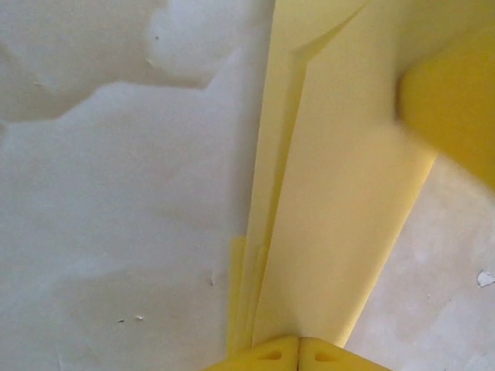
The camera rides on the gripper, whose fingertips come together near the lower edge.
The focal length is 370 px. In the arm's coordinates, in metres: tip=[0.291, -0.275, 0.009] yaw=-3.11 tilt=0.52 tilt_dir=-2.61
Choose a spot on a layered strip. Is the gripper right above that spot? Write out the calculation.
Layered strip: at (329, 200)
Where the gripper would land: (296, 355)
Offset right in the picture ≈ 0.007 m
Offset up in the picture ≈ 0.040 m
Picture right, in the arm's axes = (cos(yaw), sin(yaw)) = (cos(-3.11), sin(-3.11)) = (-1.000, -0.032)
Picture up, in the arm's axes = (-sin(yaw), cos(yaw)) = (0.032, -1.000)
Move = offset right · picture right + offset up · picture up = 0.007 · (-1.000, -0.032) + 0.040 · (0.032, -1.000) = (-0.006, -0.040) m
New position = tip + move = (0.291, -0.275) + (-0.006, -0.040) = (0.285, -0.315) m
Length of the move = √((-0.006)² + (-0.040)²) = 0.040 m
Lined up (within 0.02 m)? 0.040 ≥ 0.02, so no
